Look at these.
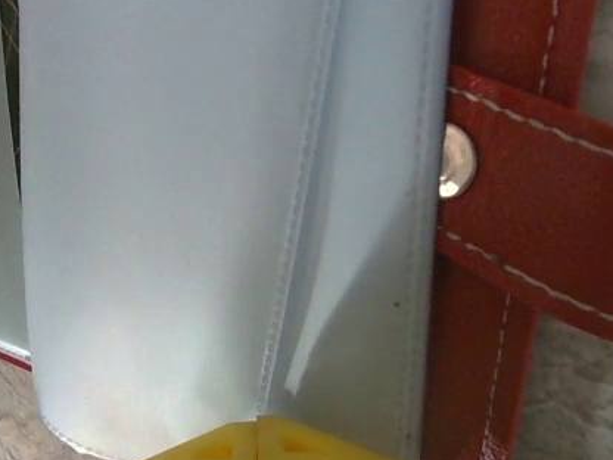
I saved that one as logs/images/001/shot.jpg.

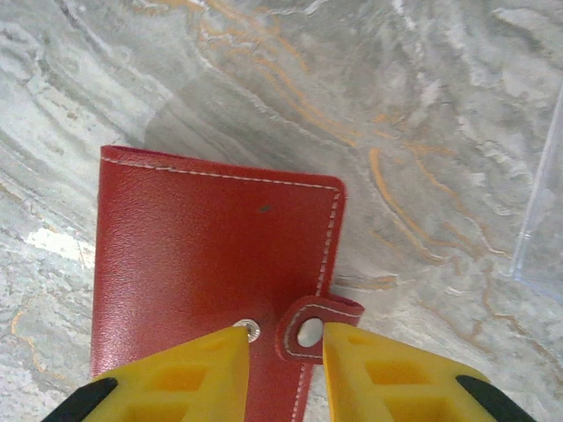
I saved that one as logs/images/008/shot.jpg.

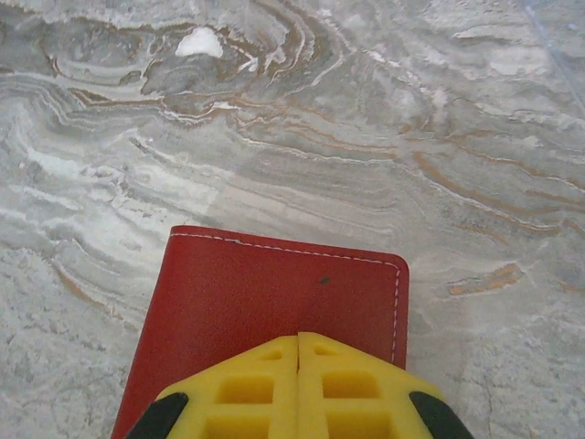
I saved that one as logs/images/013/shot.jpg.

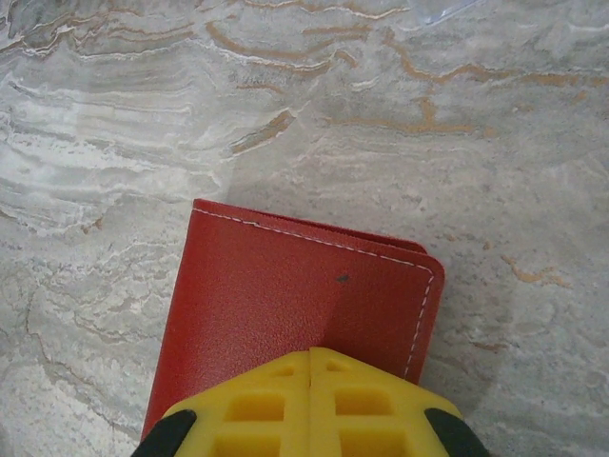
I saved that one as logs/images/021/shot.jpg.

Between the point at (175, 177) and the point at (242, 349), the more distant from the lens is the point at (175, 177).
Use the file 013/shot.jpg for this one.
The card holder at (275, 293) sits 3.9 in from the camera.
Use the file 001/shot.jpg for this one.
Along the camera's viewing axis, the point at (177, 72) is 3.1 in out.
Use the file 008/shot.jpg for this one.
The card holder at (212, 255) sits 4.0 in from the camera.
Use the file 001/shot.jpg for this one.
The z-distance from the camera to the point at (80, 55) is 3.2 in.
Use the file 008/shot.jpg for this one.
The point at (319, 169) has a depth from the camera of 4.7 in.
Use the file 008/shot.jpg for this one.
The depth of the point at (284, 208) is 4.0 in.
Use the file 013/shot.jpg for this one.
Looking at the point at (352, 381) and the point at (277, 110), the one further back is the point at (277, 110).
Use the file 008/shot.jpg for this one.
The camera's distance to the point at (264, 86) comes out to 4.4 in.
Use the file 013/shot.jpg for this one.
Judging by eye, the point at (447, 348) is 3.9 in from the camera.
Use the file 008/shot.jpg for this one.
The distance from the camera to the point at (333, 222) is 4.2 in.
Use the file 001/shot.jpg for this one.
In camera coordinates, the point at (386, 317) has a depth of 3.2 in.
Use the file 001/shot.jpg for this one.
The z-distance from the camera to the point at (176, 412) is 3.7 in.
